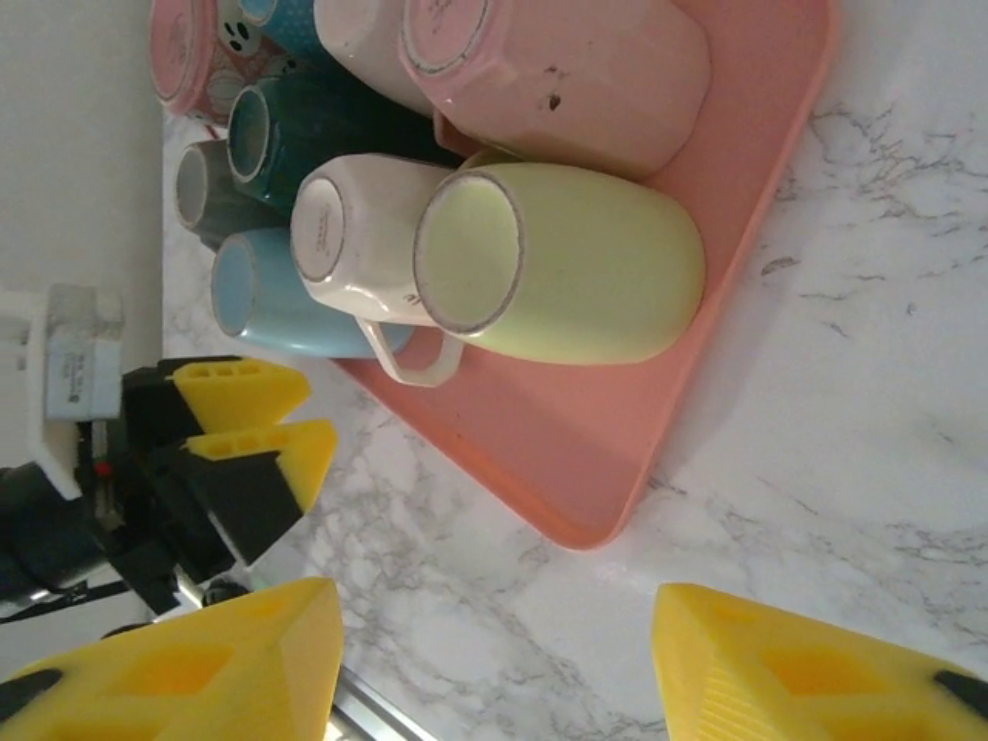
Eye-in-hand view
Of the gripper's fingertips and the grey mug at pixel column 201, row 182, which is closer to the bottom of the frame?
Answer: The gripper's fingertips are nearer the bottom of the frame than the grey mug at pixel column 201, row 182.
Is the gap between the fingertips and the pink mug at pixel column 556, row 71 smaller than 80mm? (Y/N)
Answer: N.
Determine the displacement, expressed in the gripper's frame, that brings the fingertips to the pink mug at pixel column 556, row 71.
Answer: It's 1.9cm to the right, 8.0cm up and 15.9cm forward in the gripper's frame.
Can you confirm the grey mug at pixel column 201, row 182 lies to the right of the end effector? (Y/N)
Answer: N.
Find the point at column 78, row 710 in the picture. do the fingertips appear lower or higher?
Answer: The fingertips are higher in the picture.
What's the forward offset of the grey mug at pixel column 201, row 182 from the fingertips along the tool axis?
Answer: Close to 31.0cm.
